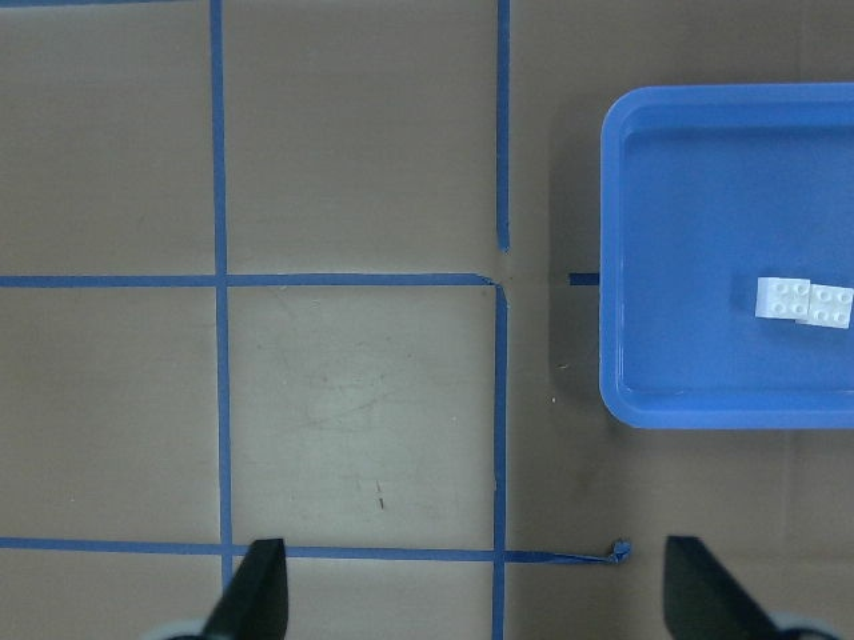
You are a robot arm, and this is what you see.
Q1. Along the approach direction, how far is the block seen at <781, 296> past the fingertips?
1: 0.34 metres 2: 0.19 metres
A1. 1: 0.34 metres

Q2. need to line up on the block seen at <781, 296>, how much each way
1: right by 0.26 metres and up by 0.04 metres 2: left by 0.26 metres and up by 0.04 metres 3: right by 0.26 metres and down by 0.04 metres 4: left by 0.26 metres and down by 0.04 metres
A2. 1: right by 0.26 metres and up by 0.04 metres

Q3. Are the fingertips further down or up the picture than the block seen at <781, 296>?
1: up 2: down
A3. 2: down

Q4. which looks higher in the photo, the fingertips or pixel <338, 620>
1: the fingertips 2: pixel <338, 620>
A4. 1: the fingertips

